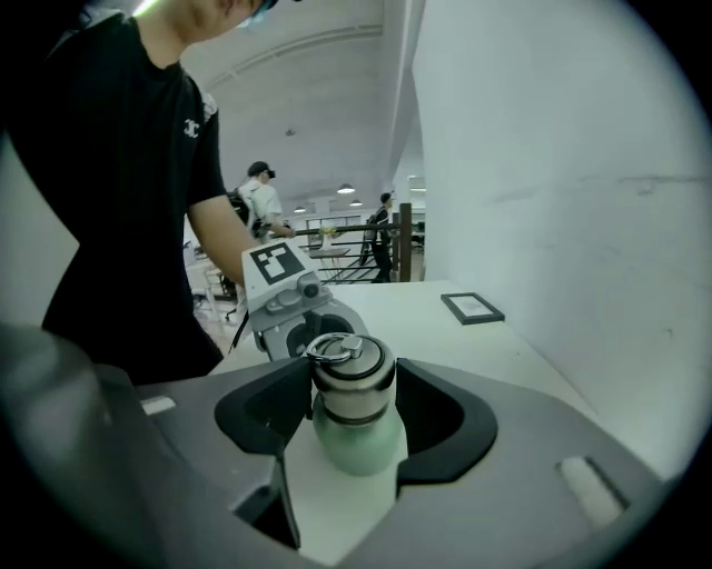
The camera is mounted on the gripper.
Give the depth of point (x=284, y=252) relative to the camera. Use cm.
19.9 cm
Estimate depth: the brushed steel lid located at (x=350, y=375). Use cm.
8.2 cm
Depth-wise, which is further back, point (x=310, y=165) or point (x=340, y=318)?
point (x=310, y=165)
